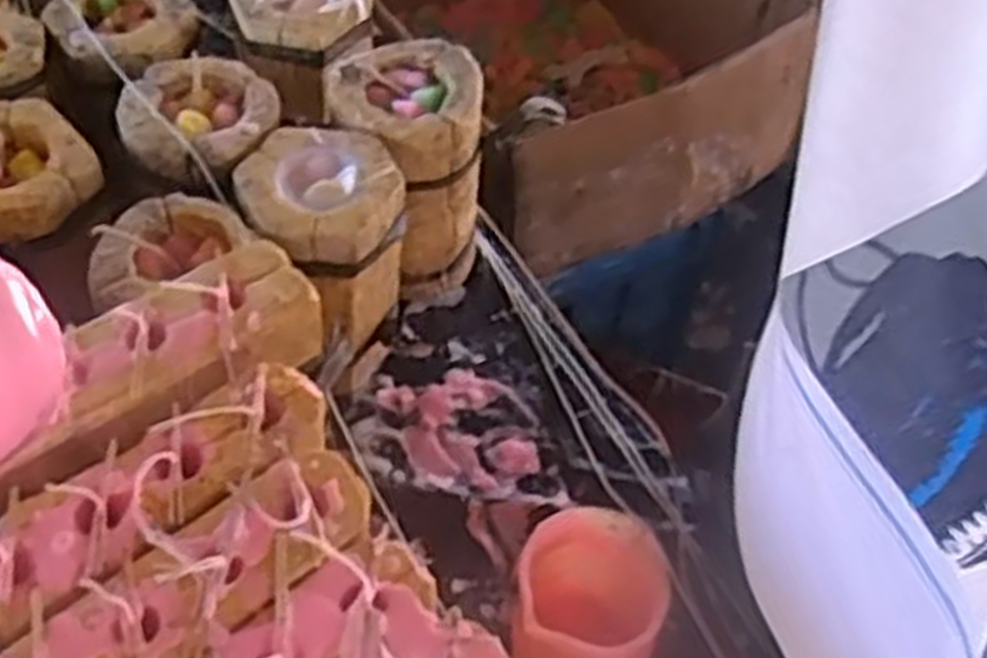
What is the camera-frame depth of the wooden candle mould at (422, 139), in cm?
75.3
